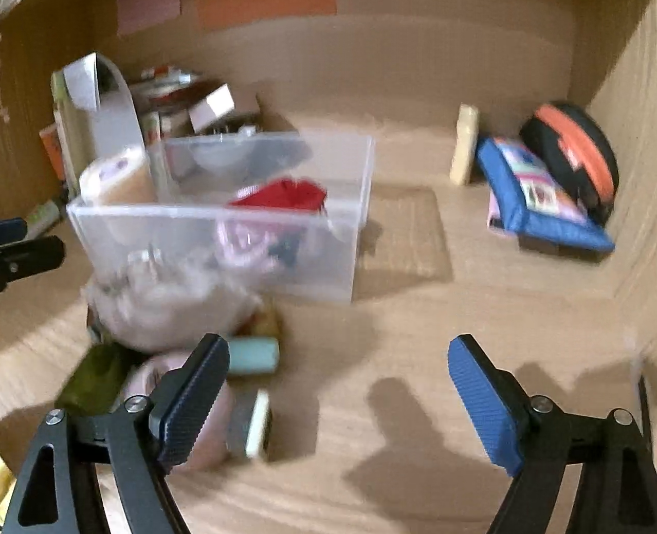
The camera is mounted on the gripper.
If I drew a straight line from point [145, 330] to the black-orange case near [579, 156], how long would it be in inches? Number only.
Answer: 13.9
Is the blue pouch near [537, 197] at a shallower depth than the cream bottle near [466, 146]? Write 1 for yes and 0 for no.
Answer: 1
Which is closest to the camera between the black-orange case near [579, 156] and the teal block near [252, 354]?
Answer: teal block
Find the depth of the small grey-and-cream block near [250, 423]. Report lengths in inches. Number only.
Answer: 5.3
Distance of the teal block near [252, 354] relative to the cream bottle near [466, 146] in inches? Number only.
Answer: 12.7
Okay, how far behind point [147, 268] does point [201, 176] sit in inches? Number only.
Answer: 7.6
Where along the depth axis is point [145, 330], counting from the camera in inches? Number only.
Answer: 5.7
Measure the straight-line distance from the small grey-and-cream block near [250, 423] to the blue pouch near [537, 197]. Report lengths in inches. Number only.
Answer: 10.9
